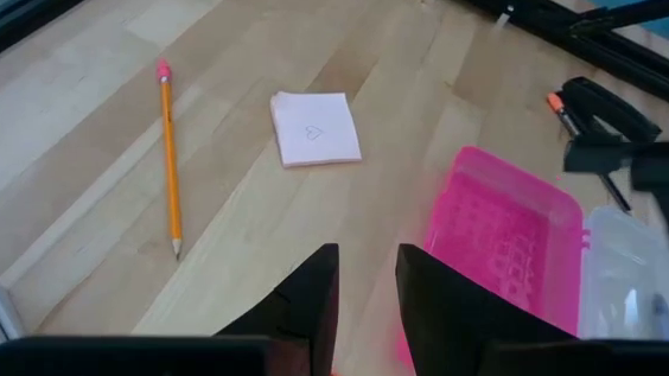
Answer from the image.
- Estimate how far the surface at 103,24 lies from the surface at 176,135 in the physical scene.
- 154 mm.
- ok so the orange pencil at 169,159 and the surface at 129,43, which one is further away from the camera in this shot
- The surface at 129,43.
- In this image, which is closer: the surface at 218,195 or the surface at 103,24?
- The surface at 218,195.
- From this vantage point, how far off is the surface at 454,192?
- 379 mm.
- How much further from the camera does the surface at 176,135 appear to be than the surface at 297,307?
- 270 mm.
